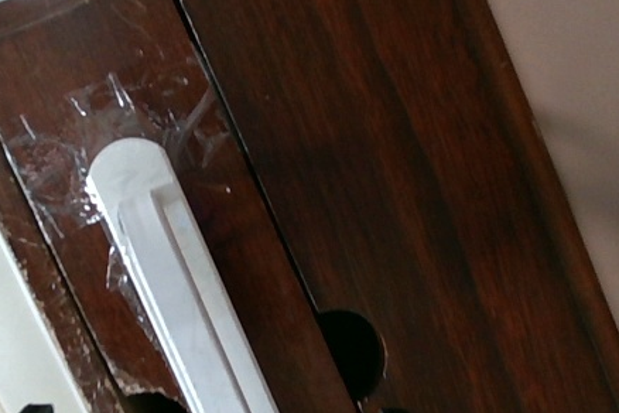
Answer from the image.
Is the long white bar handle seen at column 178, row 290 within a radius of 4.7 cm around the gripper fingertips? Answer yes or no.
Yes
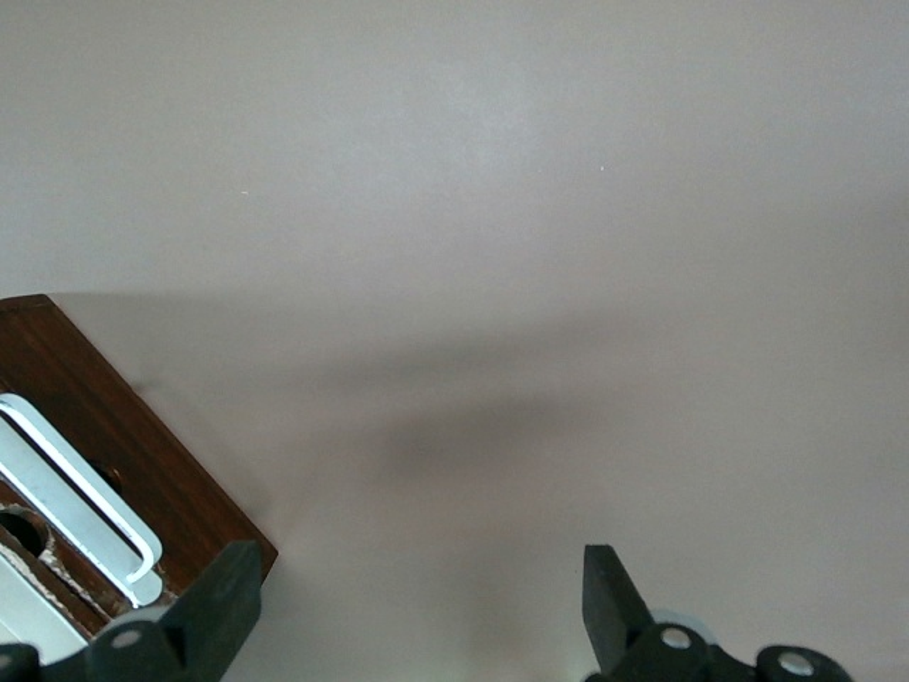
Is the handle within a radius of 30 cm around the gripper fingertips? Answer yes or no.
No
